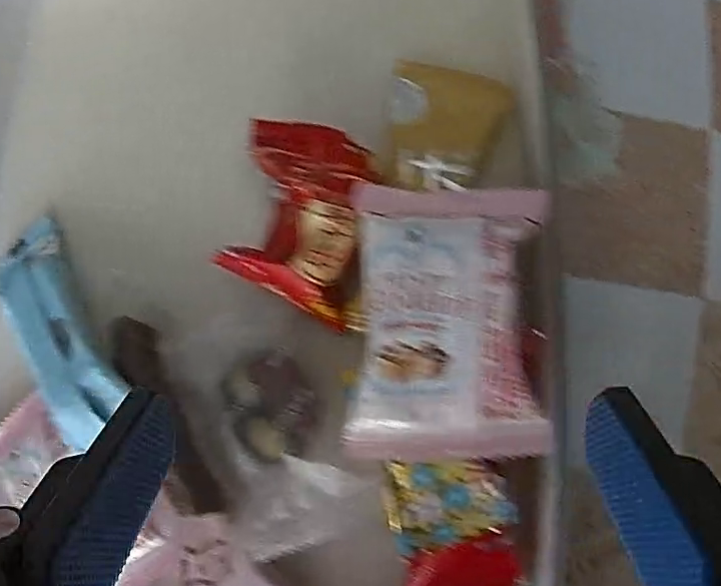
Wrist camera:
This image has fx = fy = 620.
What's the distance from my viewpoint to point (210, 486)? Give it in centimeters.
17.8 cm
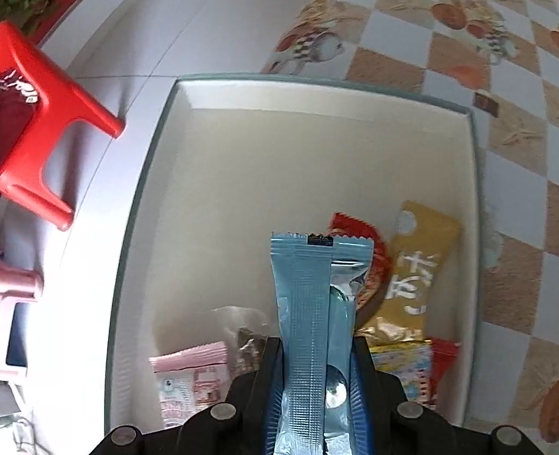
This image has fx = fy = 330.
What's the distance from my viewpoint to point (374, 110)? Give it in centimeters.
22.2 cm
